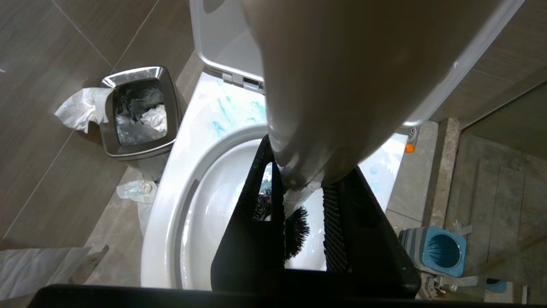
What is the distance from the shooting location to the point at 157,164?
0.70 meters

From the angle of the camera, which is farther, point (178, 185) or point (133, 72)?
point (133, 72)

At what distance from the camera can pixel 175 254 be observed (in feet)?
1.51

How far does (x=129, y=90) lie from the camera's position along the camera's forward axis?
2.280 feet

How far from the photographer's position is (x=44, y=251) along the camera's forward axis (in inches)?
22.38

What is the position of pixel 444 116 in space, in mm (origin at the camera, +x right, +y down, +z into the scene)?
(574, -132, 928)

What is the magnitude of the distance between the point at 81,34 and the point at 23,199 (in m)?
0.39

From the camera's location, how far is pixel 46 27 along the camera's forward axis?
1.673 ft

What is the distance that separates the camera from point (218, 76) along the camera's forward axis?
1.718 feet

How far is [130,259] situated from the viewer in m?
0.83

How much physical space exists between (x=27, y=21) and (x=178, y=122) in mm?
314

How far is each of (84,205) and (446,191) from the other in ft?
3.55

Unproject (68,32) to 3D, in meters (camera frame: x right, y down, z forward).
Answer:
(-0.418, -0.249, 0.553)

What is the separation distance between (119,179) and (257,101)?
0.64 meters

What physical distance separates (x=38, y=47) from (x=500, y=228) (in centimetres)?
126.0

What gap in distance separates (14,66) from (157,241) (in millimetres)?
405

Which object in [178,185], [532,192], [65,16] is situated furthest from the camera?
[532,192]

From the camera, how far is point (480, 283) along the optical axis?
606 mm

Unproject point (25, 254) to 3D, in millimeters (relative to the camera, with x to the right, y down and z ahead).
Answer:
(-479, 189, 527)

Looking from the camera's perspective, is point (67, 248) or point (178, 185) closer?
point (178, 185)

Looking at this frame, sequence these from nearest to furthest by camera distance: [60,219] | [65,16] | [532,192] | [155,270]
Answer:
[155,270] < [65,16] < [60,219] < [532,192]

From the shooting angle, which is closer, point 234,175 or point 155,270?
point 155,270

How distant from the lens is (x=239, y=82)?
1.664 feet
